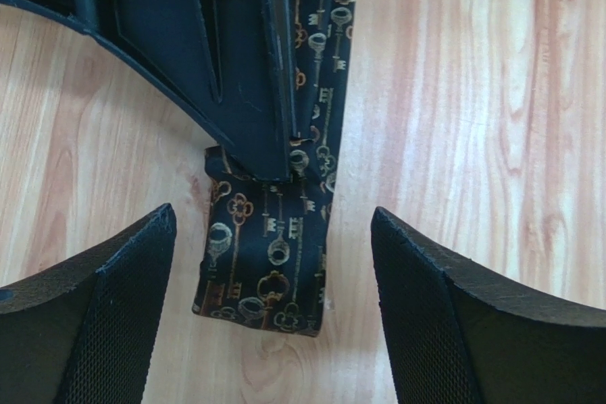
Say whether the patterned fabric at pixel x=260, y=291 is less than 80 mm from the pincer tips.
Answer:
yes
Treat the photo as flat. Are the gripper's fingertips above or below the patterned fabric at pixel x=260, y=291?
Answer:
above
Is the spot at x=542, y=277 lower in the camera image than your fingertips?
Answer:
yes
